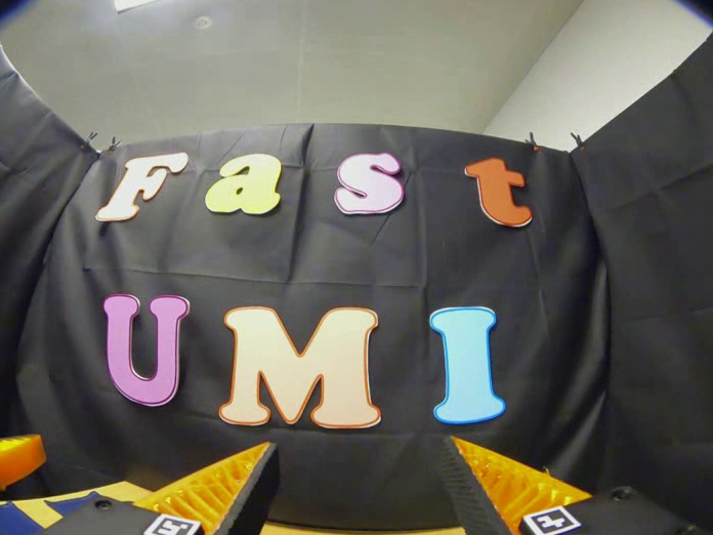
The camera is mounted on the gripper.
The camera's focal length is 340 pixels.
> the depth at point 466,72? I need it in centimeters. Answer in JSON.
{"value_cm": 174.8}
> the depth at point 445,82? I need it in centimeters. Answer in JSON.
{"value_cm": 187.1}
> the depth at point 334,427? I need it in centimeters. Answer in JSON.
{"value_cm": 60.0}
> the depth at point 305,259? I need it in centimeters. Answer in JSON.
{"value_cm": 75.0}
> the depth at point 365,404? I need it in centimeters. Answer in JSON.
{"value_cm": 62.3}
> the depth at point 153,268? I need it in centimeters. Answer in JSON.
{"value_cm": 70.2}
